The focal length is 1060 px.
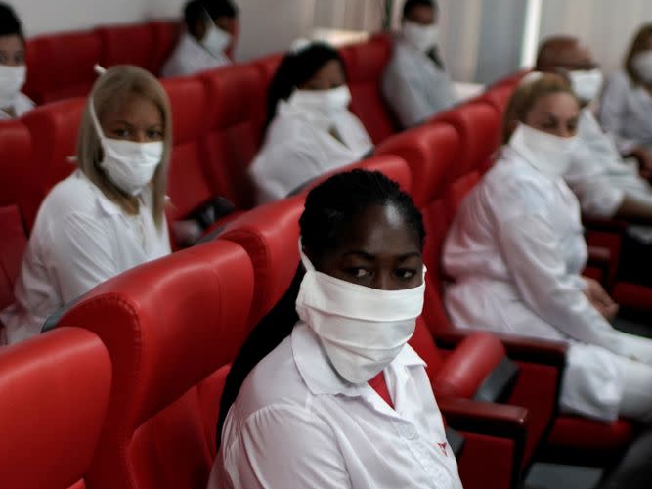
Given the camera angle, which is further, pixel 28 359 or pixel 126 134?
pixel 126 134

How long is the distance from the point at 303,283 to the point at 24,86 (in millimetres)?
4092

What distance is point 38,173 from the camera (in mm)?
3266

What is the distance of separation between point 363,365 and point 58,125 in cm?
189

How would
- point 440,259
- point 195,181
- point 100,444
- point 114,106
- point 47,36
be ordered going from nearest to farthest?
point 100,444 → point 114,106 → point 440,259 → point 195,181 → point 47,36

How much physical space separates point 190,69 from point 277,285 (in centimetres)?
447

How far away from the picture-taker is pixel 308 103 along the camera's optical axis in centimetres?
455

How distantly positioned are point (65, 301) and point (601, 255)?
85.7 inches

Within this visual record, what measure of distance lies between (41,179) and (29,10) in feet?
9.19

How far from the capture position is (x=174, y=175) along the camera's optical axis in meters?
4.48

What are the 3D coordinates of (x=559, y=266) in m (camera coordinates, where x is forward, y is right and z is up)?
(3.22, 0.71, -0.07)

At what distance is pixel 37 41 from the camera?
553cm

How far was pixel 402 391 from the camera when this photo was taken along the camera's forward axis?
185 cm

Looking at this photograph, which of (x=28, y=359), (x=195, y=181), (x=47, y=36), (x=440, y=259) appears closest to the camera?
(x=28, y=359)

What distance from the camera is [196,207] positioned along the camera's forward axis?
420cm

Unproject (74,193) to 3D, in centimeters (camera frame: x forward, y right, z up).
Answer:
(266, -63, 13)

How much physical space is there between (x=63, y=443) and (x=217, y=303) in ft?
1.57

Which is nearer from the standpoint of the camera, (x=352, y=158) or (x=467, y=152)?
(x=467, y=152)

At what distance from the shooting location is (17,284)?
278cm

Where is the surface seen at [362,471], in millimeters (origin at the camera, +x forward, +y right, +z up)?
(1655, 57, -356)

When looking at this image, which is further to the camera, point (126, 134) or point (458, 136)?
point (458, 136)

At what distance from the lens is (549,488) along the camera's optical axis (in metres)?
3.44

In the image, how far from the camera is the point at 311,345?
66.9 inches
